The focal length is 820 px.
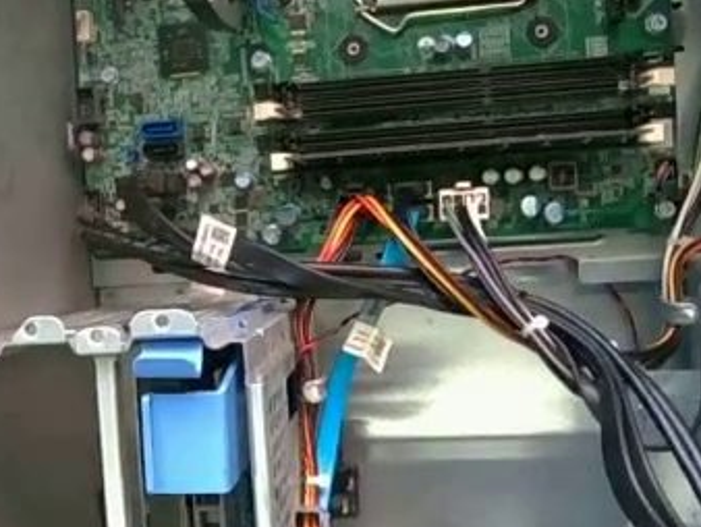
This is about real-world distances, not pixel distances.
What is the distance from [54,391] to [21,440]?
35 mm

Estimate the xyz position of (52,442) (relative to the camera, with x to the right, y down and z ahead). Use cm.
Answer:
(-11.7, 7.0, 31.3)

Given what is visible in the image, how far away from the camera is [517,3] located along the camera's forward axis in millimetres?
332

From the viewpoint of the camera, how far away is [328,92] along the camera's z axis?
0.334m

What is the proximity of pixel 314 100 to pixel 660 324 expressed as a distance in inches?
6.63

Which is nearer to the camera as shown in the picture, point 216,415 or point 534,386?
point 216,415

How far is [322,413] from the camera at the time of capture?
304 mm

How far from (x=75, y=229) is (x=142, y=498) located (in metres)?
0.162

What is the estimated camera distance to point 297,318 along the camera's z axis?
294mm

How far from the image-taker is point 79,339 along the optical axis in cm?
20.8

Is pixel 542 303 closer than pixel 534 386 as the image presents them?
Yes

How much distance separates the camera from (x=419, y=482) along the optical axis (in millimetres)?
365

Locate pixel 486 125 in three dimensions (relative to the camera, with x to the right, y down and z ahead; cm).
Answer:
(5.3, -5.4, 33.0)

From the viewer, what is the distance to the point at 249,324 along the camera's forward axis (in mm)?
245

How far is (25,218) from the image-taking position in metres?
0.299

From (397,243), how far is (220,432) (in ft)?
0.397

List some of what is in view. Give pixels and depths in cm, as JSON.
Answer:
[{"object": "motherboard", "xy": [432, 11], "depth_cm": 33.6}]

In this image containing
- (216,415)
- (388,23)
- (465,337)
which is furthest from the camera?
(465,337)
